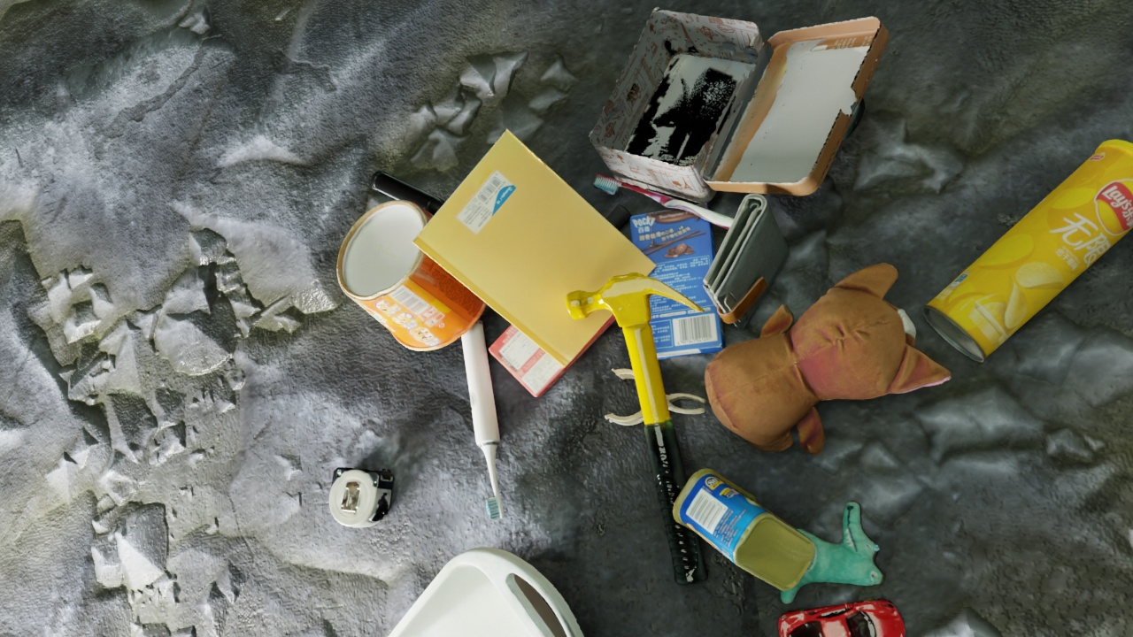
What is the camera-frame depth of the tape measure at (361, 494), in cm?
91.0
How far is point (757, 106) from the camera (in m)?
0.76
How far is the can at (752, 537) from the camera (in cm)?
71.5
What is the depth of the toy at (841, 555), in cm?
73.4
